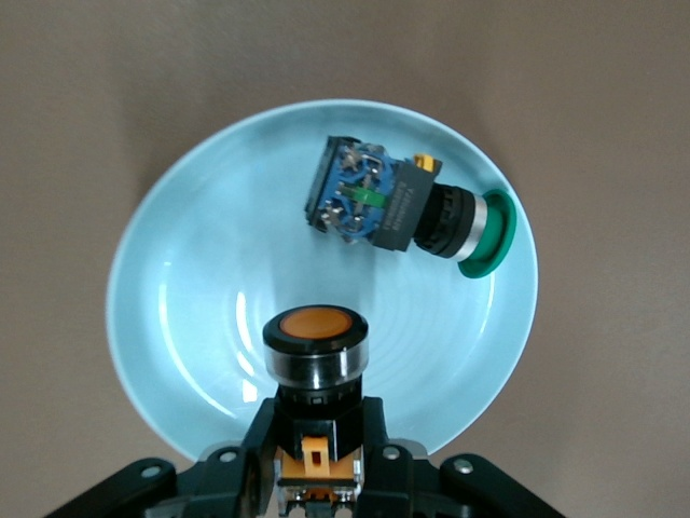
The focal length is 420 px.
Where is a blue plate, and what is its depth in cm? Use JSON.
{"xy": [219, 253], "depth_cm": 17.7}
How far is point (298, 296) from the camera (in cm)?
19.2
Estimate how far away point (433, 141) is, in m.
0.165
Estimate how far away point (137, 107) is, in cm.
15.5
